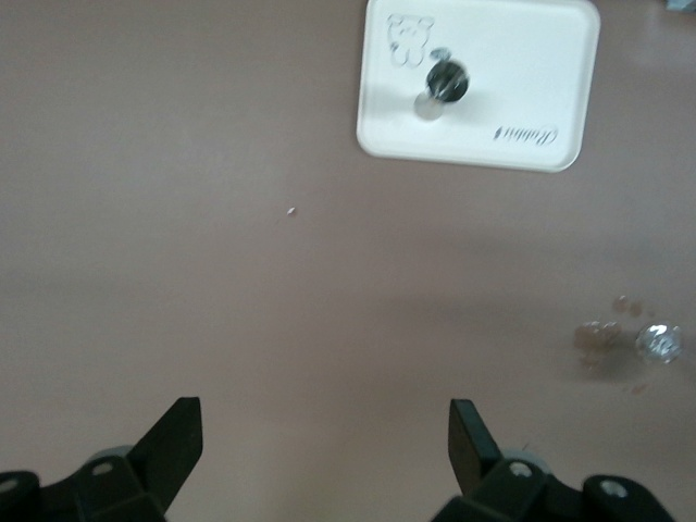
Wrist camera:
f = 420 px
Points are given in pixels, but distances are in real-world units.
What's the straight distance from the point at column 42, row 147 over to the point at column 520, row 375?
Answer: About 76.0 centimetres, straight-line.
Camera-to-point at column 42, row 147 range?
Answer: Maybe 57.7 centimetres.
Let me know the depth of the point at column 603, row 449.
Answer: Its depth is about 65.6 centimetres.
does the point at column 520, row 375 exceed 90 centimetres in distance from the camera
Answer: no
